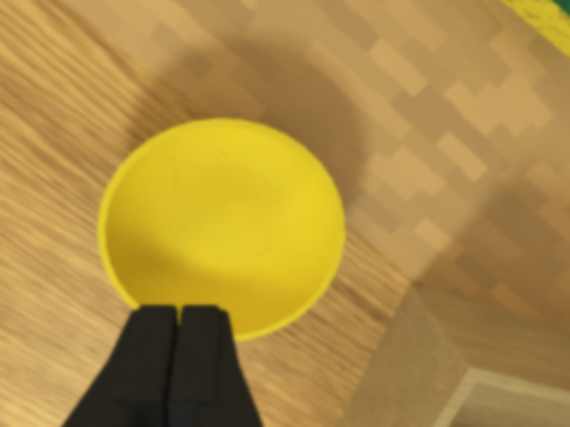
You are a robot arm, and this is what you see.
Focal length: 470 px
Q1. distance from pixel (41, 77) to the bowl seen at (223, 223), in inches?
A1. 3.8

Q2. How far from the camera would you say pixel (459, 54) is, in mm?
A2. 198

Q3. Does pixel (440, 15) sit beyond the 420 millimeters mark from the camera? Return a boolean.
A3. False

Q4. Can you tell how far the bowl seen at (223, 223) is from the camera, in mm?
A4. 208

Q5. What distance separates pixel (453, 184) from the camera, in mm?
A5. 220

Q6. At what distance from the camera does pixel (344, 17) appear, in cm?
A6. 18.5

